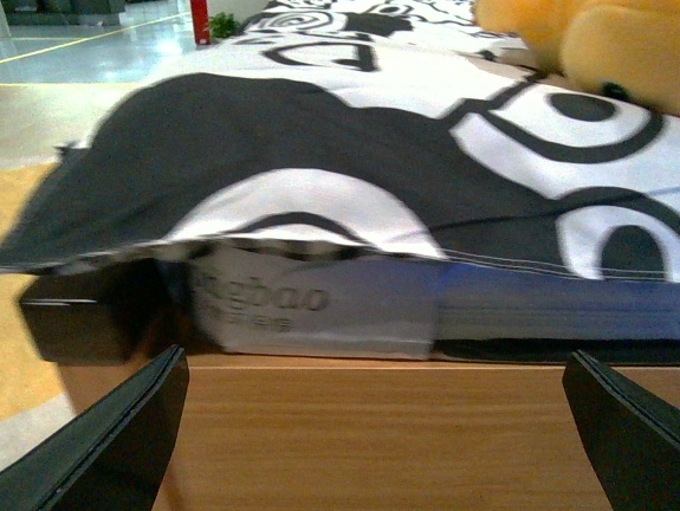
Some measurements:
Point column 278, row 455 appears at a camera distance of 0.275 metres.
As for point column 220, row 315 and point column 157, row 246, the farther away is point column 220, row 315.
Going straight from point column 220, row 315 to point column 161, row 415 covers 0.160 metres.
Point column 161, row 415 is at a depth of 0.084 metres.
Point column 205, row 227 is at a depth of 0.176 metres.
From the viewpoint of this photo, point column 552, row 270 is 0.192 metres away.
From the viewpoint of this photo, point column 552, row 329 is 0.240 metres away.
